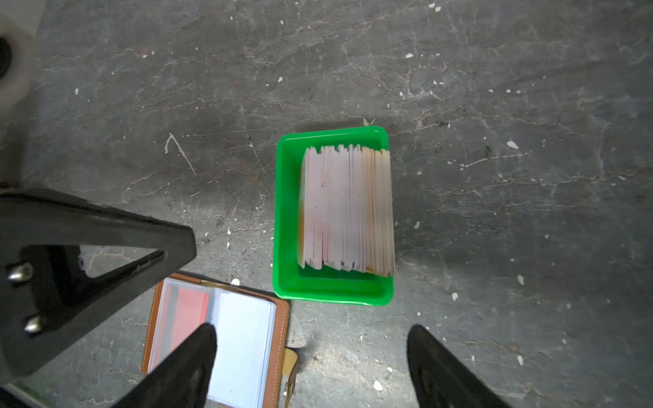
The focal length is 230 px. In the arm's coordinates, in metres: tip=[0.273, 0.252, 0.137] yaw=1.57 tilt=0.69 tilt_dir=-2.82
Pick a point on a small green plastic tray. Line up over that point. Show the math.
Small green plastic tray: pixel (327, 285)
Spot straight below the gripper: (338, 295)
Gap right in the image ≈ -0.011 m
Gap up in the image ≈ 0.004 m
Image right, in the arm's axes = (cos(yaw), sin(yaw)) = (cos(1.57), sin(1.57)) = (0.001, 1.000)
Image up, in the arm's axes = (-sin(yaw), cos(yaw)) = (-1.000, 0.001)
Move = gap right × image right + gap up × image up = -0.011 × (0.001, 1.000) + 0.004 × (-1.000, 0.001) = (-0.004, -0.011) m
Target = tip + move = (0.273, 0.252) + (-0.004, -0.011) = (0.269, 0.241) m
Length of the move = √((-0.004)² + (-0.011)²) = 0.012 m
Lined up already (within 0.02 m)? 0.012 < 0.02, so yes
